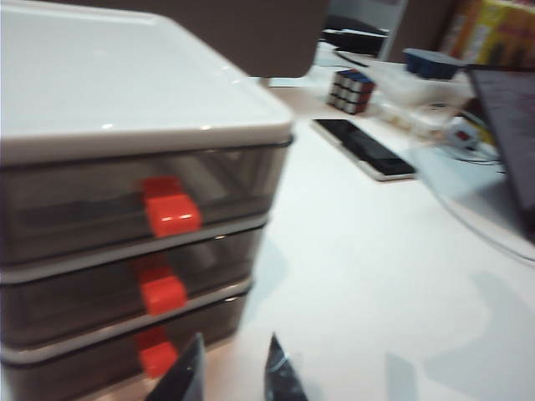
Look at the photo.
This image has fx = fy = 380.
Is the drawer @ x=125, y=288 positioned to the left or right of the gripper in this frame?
left

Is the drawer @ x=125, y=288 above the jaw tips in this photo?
yes

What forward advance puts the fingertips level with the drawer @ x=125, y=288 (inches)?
3 inches

